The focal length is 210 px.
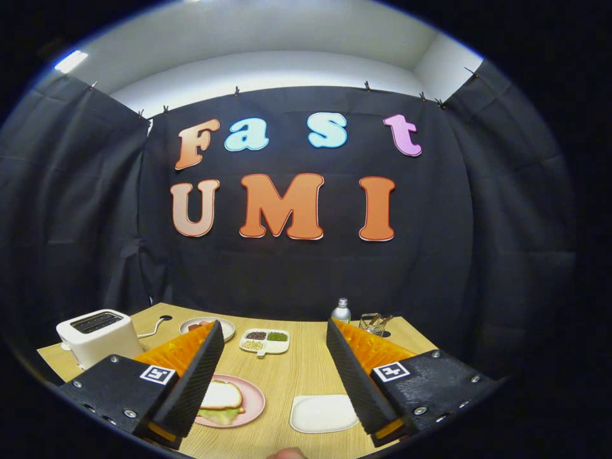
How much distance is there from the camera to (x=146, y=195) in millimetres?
999

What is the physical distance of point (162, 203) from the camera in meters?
0.987

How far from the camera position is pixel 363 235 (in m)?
0.868

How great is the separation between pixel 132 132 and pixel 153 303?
4.433ft

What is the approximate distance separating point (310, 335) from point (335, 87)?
1411mm

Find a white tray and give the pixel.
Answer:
[322,413]

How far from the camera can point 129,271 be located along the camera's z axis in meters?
0.875

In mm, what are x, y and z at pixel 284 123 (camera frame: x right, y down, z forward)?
(-87, -606, 920)

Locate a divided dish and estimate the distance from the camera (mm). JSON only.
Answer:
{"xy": [265, 341], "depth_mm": 568}

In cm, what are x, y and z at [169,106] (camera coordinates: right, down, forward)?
(-98.1, -112.2, 107.1)

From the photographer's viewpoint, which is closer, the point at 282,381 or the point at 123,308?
the point at 282,381

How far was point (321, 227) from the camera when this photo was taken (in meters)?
0.882

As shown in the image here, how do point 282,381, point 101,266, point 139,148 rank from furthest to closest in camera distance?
point 139,148 → point 101,266 → point 282,381

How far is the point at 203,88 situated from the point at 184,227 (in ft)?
3.930

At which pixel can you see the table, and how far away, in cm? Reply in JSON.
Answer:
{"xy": [301, 376], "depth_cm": 40.6}

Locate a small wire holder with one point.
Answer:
[373,322]

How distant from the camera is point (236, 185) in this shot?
92.8 centimetres

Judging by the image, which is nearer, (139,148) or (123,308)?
(123,308)

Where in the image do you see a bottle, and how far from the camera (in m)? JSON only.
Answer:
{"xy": [341, 310], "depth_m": 0.559}

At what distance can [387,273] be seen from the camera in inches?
33.56

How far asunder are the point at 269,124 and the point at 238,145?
0.673 ft

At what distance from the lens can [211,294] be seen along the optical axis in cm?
93.9

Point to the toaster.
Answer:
(99,336)
